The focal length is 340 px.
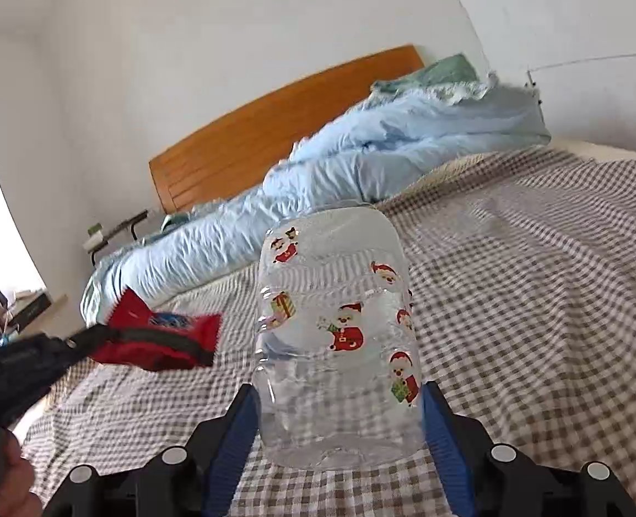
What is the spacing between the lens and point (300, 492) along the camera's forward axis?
0.195 m

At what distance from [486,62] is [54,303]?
2.872 m

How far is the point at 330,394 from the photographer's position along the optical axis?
9.6cm

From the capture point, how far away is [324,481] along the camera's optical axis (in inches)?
7.83

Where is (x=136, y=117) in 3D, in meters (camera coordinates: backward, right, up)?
(-1.839, -1.166, 0.939)

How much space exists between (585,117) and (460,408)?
152.8cm

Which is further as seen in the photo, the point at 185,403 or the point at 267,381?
the point at 185,403

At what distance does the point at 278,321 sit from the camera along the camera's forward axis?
112 mm

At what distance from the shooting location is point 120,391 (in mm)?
457

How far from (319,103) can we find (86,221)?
163.4cm

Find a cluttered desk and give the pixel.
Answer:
(6,312)

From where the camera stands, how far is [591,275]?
27.3cm

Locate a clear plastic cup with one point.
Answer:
(337, 334)

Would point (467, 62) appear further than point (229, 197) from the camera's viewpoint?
No

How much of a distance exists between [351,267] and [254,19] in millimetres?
2153

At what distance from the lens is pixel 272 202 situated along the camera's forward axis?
0.799m

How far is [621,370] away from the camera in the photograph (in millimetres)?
164

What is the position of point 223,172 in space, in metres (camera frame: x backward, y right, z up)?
(-1.885, -0.548, 0.509)

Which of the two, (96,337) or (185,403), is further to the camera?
(185,403)
